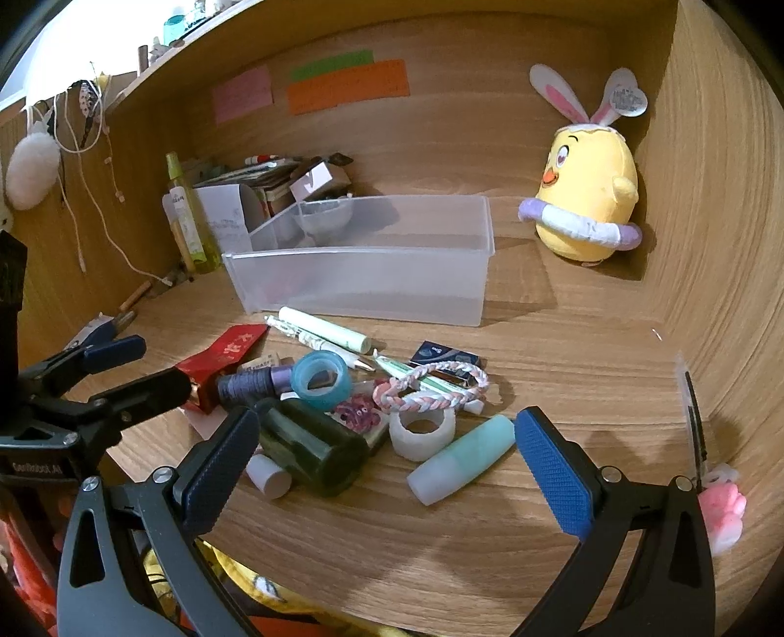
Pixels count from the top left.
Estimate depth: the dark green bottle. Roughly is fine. 0.14 m
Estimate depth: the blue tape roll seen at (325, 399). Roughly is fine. 0.18 m
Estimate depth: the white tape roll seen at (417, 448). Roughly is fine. 0.16 m
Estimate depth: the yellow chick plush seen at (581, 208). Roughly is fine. 0.25 m
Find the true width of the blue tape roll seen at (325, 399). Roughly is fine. 0.04 m
